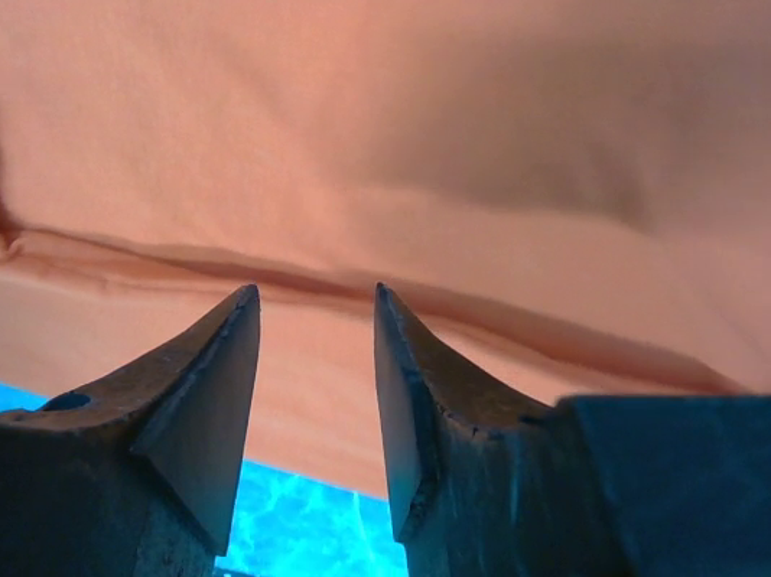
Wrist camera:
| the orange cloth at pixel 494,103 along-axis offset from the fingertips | 0.047m |
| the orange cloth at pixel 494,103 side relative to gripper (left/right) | Right |
